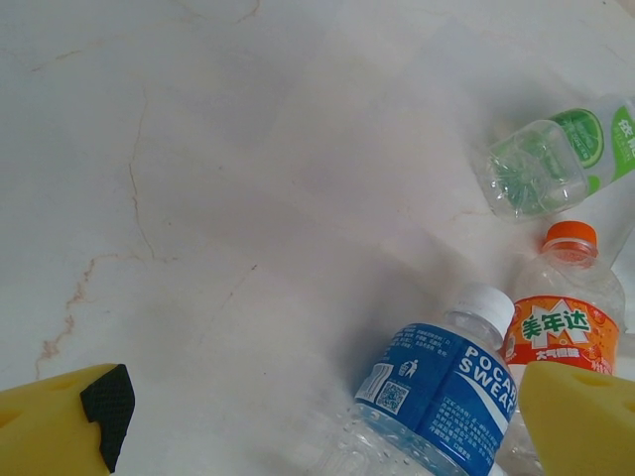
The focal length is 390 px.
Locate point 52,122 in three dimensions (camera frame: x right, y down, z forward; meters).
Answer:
(-0.123, -0.053, 0.178)

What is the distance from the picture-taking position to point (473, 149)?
0.277 meters

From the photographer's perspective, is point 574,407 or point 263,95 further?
point 263,95

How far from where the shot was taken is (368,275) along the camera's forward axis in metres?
0.224

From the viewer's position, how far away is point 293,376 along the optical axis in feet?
0.642

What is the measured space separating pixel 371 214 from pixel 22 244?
6.80 inches

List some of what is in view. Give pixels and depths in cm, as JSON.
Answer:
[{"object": "blue-labelled bottle", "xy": [437, 397], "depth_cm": 16.0}, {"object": "orange-labelled bottle", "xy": [561, 317], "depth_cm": 21.7}]

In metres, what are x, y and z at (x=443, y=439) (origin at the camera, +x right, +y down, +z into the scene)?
(0.049, 0.079, 0.151)

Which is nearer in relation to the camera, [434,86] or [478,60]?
[434,86]

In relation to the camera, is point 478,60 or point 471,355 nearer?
point 471,355

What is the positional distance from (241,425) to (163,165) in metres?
0.131

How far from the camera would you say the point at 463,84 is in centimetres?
28.7

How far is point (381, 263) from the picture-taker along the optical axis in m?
0.229

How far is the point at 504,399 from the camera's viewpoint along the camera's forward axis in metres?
0.167

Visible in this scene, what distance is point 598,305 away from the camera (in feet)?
0.723

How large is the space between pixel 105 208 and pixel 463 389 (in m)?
0.177

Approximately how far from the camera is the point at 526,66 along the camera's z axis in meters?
0.320

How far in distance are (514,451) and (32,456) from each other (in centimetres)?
19.8
